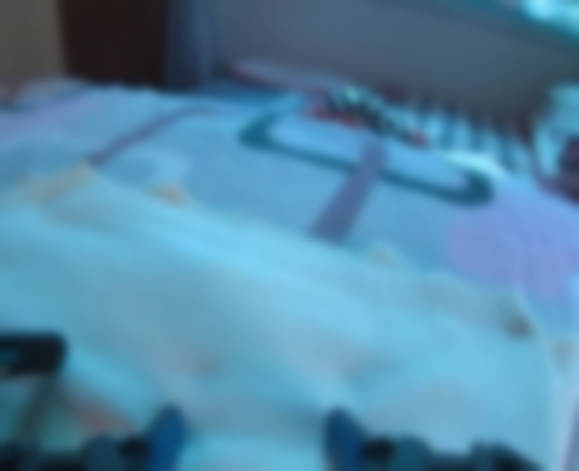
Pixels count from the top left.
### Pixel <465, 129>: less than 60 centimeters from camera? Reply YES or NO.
NO

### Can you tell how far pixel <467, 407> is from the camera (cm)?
17.0 centimeters.

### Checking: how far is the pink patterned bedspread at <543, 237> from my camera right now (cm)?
Roughly 30.8 centimeters from the viewpoint.

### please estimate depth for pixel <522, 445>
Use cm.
The camera is 15.3 centimeters from pixel <522, 445>.

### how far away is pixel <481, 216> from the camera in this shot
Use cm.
Somewhere near 32.3 centimeters.

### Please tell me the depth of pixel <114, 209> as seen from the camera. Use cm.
Close to 28.2 centimeters.

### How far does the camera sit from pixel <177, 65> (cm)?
Close to 195.2 centimeters.

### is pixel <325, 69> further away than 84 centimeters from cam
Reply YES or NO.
YES

